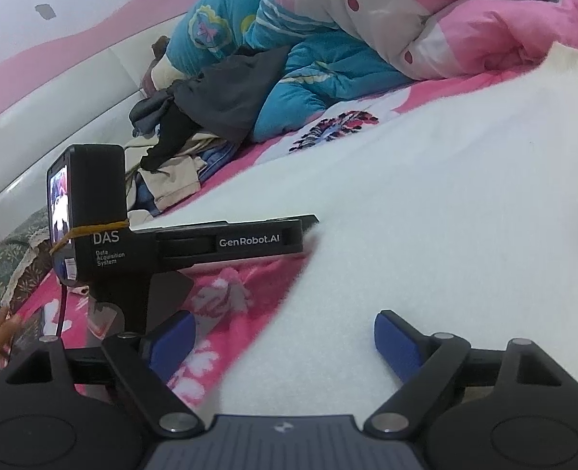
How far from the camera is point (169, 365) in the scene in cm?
10.2

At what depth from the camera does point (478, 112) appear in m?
0.257

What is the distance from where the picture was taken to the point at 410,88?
0.407 metres

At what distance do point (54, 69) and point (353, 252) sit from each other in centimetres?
111.0

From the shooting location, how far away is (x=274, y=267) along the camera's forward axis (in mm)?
238

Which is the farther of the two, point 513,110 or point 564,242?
point 513,110

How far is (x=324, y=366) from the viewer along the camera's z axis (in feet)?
0.462

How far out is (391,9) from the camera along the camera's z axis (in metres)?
0.358

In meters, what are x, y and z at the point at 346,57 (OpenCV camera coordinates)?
(0.085, -0.262, 0.477)

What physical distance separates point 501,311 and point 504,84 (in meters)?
0.264

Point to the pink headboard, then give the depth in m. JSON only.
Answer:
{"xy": [14, 130], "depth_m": 0.752}

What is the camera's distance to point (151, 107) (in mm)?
627

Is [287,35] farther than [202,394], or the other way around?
[287,35]

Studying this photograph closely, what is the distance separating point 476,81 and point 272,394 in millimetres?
377

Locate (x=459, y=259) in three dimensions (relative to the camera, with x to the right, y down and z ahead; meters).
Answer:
(0.079, 0.011, 0.153)

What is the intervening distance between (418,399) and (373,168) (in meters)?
0.222

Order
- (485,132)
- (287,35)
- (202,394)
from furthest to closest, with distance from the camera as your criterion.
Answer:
(287,35) > (485,132) > (202,394)

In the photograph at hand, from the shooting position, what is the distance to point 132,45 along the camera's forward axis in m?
1.017
